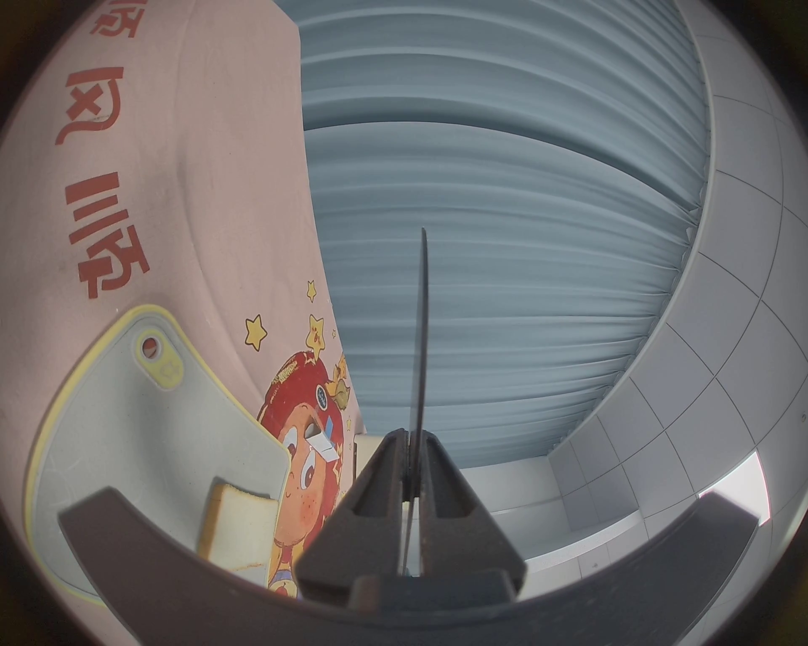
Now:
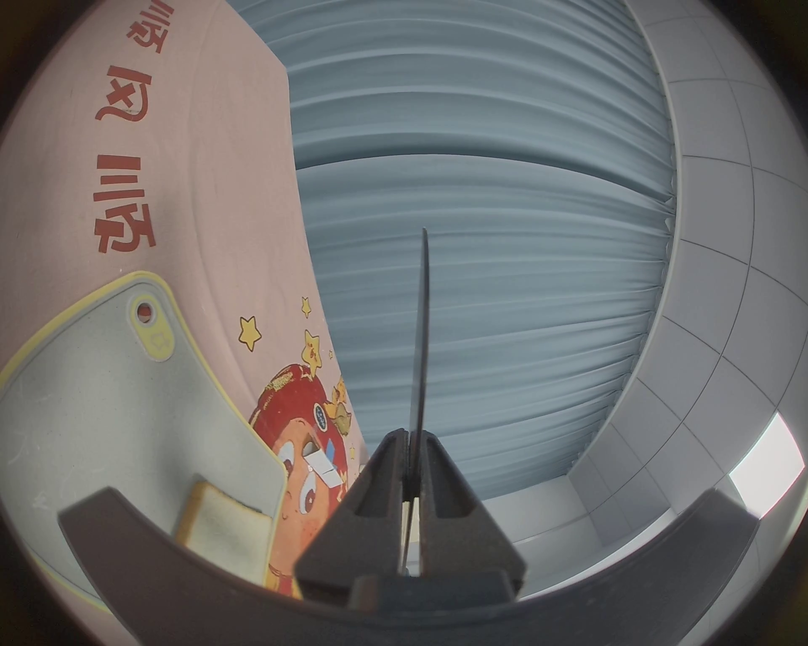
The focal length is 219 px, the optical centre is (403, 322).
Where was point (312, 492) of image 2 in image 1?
[311, 468]
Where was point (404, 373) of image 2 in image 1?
[403, 344]
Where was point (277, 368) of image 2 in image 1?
[282, 360]
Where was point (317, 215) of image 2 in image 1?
[322, 180]
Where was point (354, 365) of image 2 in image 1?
[354, 332]
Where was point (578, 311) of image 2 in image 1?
[581, 304]
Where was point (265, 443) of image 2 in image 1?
[271, 434]
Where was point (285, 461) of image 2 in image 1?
[289, 445]
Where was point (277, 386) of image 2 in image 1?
[282, 378]
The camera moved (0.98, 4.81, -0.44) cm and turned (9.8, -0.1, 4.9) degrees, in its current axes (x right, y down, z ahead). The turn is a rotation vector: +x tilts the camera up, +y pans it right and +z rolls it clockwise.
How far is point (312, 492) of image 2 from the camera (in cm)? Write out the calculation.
Same point in image 1: (311, 468)
Lens distortion: too large to triangulate
Depth ≈ 26.5 cm
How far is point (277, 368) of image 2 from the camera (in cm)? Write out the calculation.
Same point in image 1: (282, 360)
Lens distortion: too large to triangulate
Depth ≈ 25.0 cm
